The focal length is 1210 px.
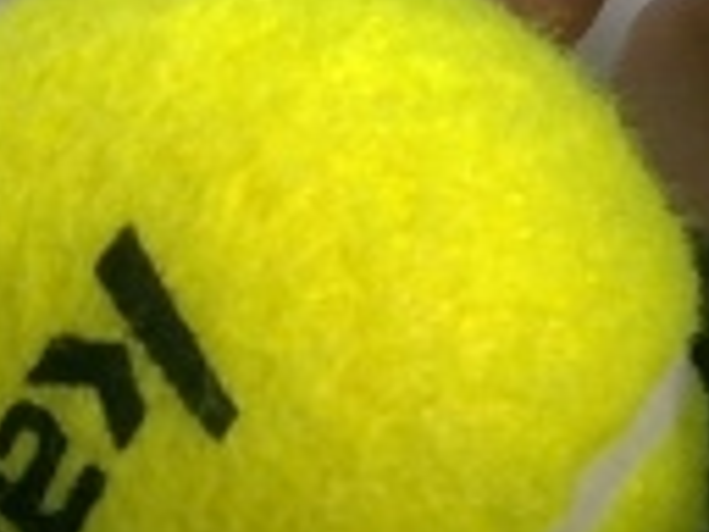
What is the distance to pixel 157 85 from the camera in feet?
0.194

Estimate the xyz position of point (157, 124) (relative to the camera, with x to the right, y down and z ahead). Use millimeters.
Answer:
(-10, -7, 58)

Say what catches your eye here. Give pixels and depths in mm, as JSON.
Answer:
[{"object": "ball", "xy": [213, 429], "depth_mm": 56}]

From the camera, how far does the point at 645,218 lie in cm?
7.0

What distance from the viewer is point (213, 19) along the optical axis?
62 millimetres

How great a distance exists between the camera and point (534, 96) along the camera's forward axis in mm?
68

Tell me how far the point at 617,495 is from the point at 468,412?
1.0 cm

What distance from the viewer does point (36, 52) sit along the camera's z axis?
61 millimetres

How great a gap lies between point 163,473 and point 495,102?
0.026m

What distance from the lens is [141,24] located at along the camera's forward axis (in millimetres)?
62

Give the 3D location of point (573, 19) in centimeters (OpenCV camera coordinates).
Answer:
(2.1, -2.5, 13.0)

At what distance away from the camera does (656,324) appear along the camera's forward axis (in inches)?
2.63

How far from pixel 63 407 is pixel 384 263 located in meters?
0.017

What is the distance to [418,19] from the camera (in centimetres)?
6.7
